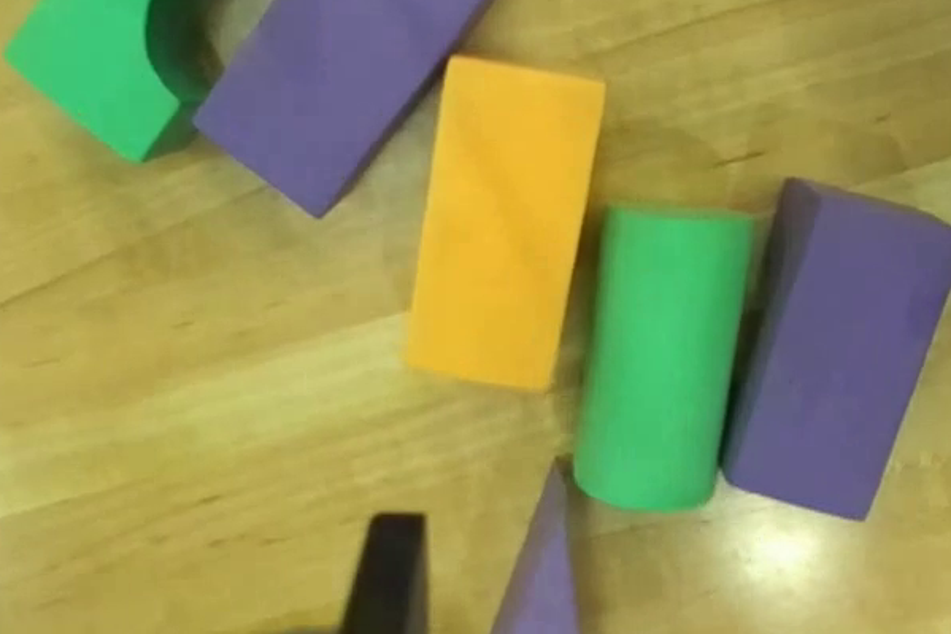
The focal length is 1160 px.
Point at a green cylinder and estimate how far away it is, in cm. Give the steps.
Position in the image: (667, 358)
Edge pixels: (642, 512), (683, 210)
Size in pixels = sqrt((683 - 642)**2 + (512 - 210)**2) = 305 px
True size ~ 7.5 cm
Distance = focal length * true size / size in pixels = 1160 * 7.5 / 305 = 28.5 cm
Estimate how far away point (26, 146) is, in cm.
31.1
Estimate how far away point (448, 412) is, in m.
0.326
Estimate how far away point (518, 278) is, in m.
0.275
